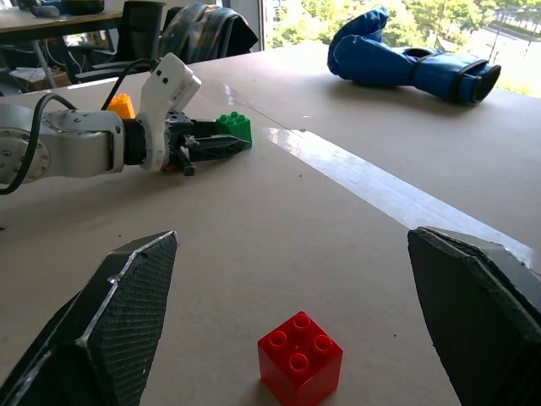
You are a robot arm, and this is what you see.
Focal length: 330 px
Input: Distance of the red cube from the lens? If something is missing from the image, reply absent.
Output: Roughly 15.8 centimeters.
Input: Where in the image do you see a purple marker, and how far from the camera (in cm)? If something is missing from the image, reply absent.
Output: absent
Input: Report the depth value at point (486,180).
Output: Roughly 32.8 centimeters.
